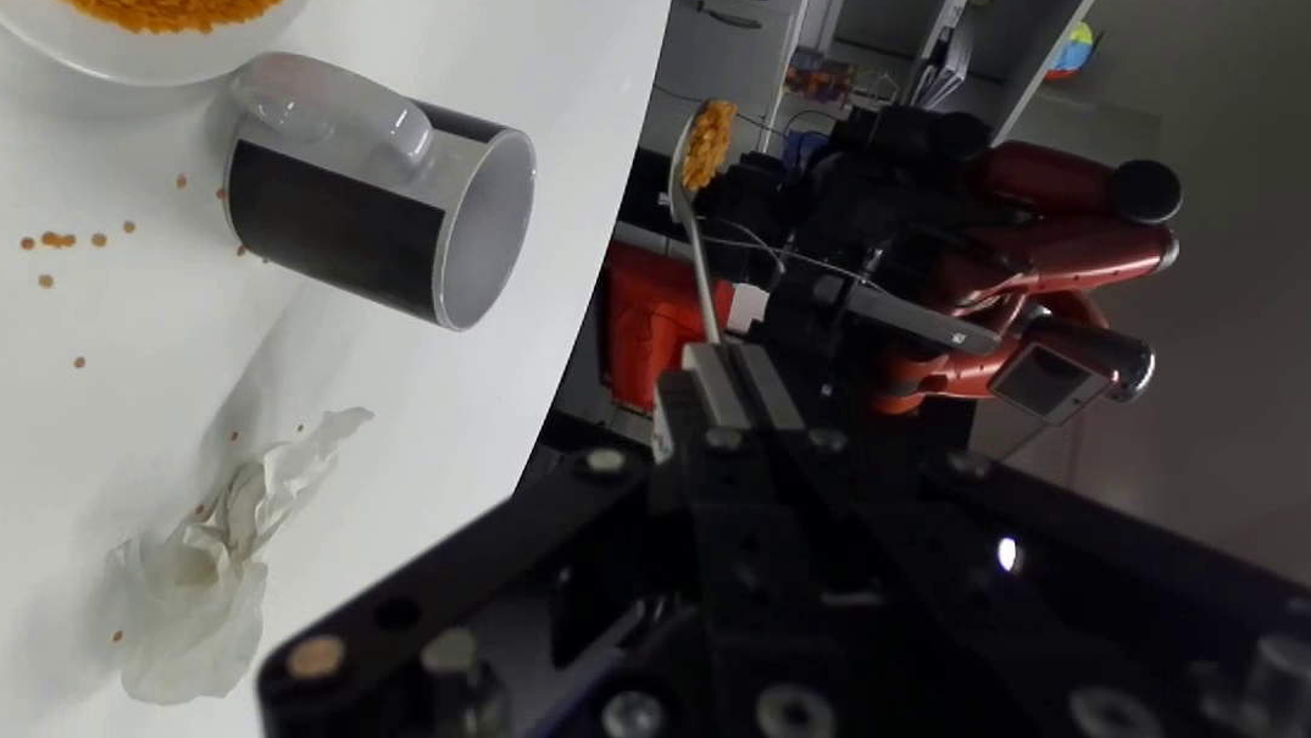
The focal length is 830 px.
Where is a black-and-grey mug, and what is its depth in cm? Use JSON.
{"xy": [335, 223], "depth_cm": 31.8}
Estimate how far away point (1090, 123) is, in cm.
278.6
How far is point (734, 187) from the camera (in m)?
2.053
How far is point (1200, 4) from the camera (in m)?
2.474
